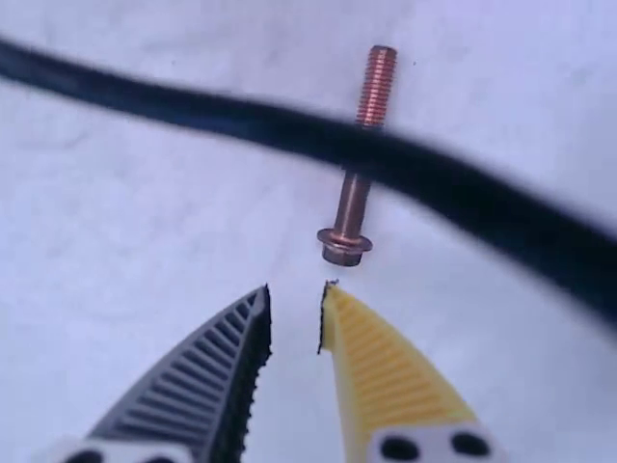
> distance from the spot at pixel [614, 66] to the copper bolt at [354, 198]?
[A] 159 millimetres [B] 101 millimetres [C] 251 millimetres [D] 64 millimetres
[B]
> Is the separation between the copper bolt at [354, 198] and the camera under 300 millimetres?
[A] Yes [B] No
[A]
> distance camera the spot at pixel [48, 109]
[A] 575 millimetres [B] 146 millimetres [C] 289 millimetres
[B]
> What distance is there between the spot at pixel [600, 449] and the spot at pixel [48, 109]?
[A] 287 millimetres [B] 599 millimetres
[A]
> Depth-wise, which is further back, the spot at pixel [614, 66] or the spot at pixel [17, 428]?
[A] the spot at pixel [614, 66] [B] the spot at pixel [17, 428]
[B]
